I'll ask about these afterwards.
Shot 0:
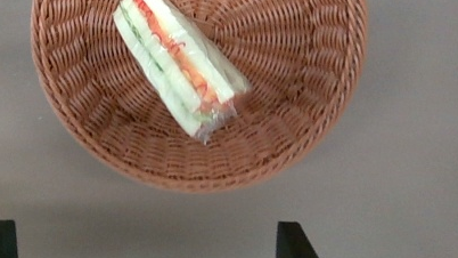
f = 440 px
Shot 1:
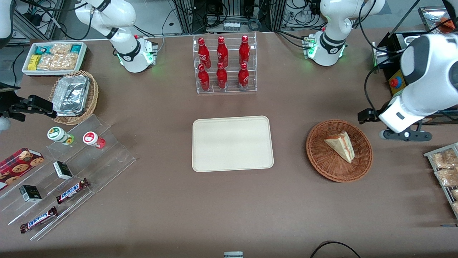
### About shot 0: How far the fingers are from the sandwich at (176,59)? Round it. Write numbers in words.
twenty centimetres

